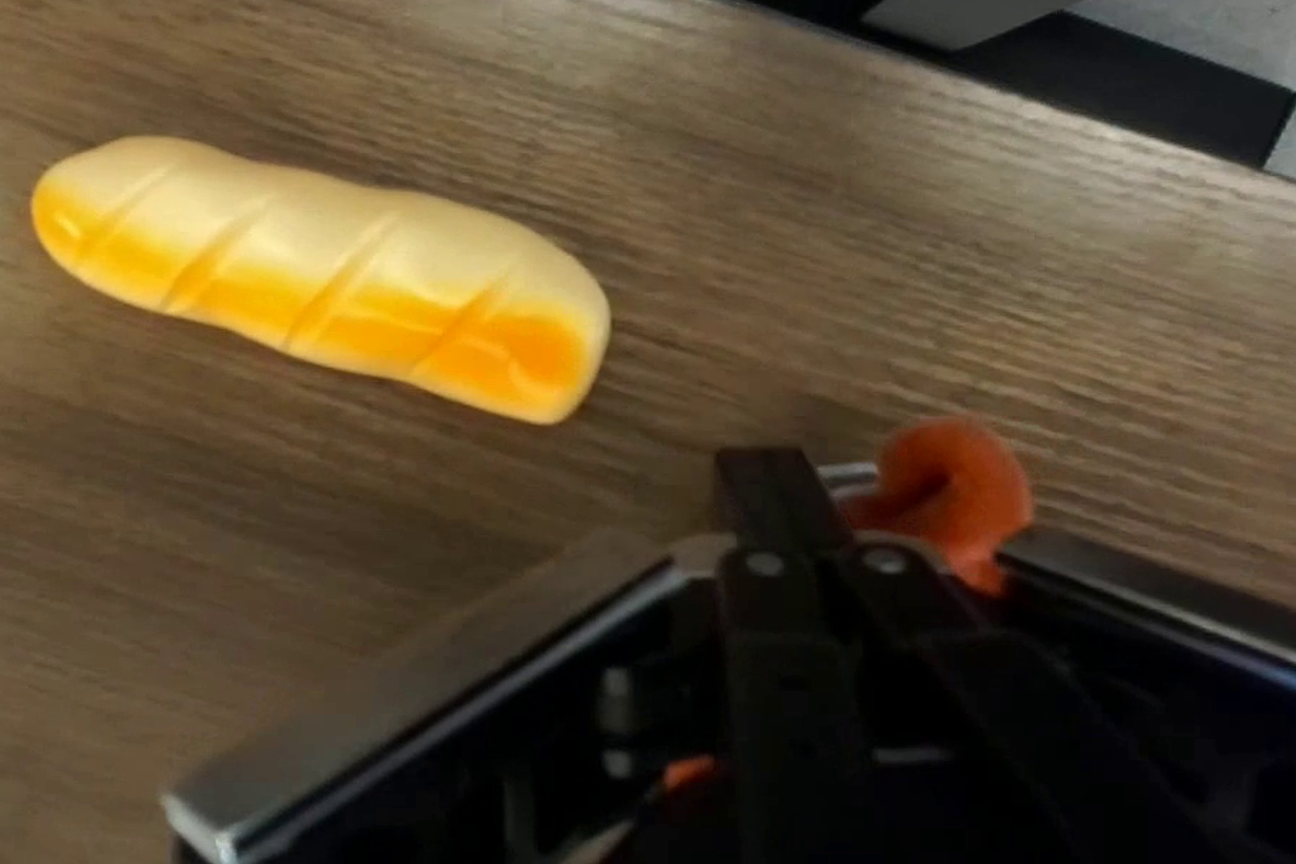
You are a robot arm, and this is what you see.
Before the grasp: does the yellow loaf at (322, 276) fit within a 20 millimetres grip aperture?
No
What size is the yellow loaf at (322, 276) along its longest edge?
Approx. 101 millimetres
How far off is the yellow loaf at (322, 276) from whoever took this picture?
Approx. 176 millimetres
